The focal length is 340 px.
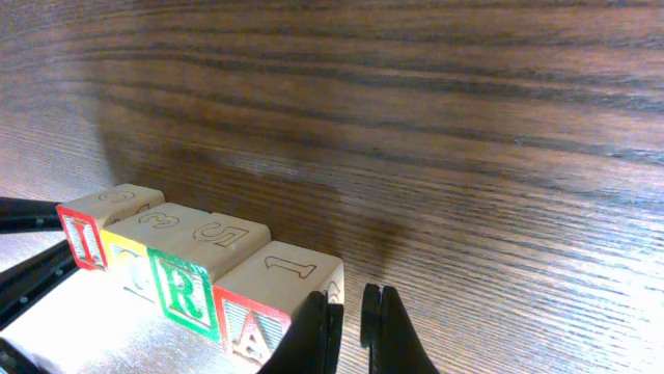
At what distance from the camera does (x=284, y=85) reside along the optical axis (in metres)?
0.103

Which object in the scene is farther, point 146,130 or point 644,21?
point 146,130

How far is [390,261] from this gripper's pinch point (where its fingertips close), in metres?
0.024

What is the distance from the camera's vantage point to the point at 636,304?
0.076 m

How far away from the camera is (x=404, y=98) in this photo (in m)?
0.087

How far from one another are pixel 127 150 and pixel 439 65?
0.144 m

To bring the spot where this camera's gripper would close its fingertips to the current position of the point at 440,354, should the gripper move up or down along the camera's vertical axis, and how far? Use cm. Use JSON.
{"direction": "down", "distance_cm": 1.9}

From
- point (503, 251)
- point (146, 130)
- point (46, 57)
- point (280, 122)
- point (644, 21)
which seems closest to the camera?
point (644, 21)

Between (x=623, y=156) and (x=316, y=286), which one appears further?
(x=316, y=286)

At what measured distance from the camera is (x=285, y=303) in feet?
0.308

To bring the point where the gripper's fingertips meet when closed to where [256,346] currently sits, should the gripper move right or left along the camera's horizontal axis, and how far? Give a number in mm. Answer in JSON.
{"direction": "left", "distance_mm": 22}

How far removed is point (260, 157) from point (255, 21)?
0.043m

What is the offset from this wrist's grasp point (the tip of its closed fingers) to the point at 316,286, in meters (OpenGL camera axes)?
(-0.003, 0.005, -0.005)

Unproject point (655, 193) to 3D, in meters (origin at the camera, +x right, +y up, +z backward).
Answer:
(0.066, -0.002, -0.068)

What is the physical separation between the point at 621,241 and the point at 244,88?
11.0 cm

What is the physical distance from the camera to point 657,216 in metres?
0.069

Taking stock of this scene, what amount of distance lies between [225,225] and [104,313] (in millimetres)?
179

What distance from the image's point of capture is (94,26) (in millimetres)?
141

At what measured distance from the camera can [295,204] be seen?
116 mm

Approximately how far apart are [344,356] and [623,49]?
123 mm

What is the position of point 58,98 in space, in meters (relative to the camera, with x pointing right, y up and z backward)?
(-0.141, 0.046, -0.174)

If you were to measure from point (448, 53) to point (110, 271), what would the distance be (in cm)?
14.7

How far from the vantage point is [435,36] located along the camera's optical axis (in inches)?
3.12

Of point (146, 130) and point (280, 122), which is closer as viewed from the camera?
point (280, 122)

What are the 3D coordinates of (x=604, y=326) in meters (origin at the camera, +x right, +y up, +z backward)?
(0.066, -0.034, -0.080)

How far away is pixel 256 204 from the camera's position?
0.126 meters

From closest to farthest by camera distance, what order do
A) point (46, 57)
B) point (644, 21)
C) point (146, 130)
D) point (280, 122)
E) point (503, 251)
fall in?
point (644, 21) → point (503, 251) → point (280, 122) → point (146, 130) → point (46, 57)
